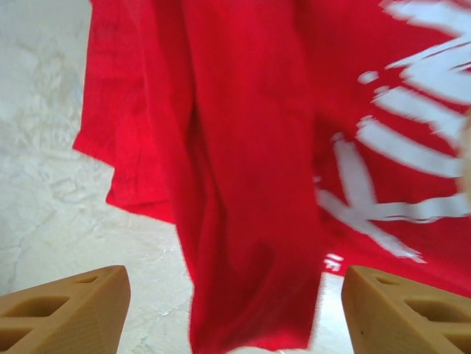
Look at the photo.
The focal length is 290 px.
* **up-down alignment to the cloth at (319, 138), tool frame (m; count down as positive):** -0.027
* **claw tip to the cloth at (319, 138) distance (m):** 0.078
